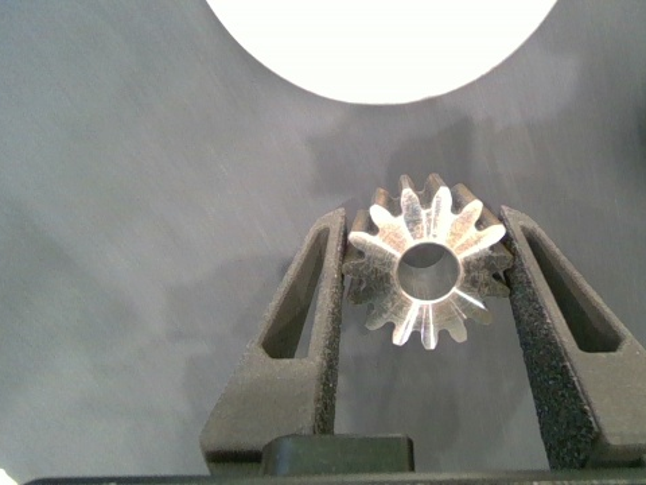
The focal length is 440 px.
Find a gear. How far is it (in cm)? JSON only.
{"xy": [400, 260], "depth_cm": 10.9}
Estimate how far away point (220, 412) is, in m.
0.067
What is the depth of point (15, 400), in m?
0.200
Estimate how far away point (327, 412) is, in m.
0.075
